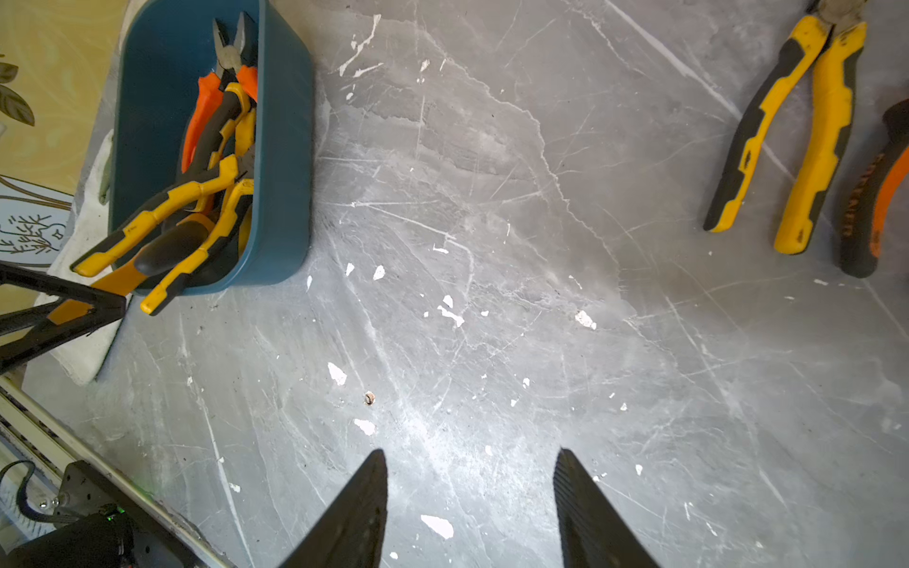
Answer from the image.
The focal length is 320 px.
**If this photo were rotated 90 degrees counterclockwise, would the orange pliers at (x=235, y=66) end up nearer the bottom or top?**
bottom

**After a horizontal flip (left swapped with right), which half of the image would the orange pliers at (x=235, y=66) be in, right or left?**
right

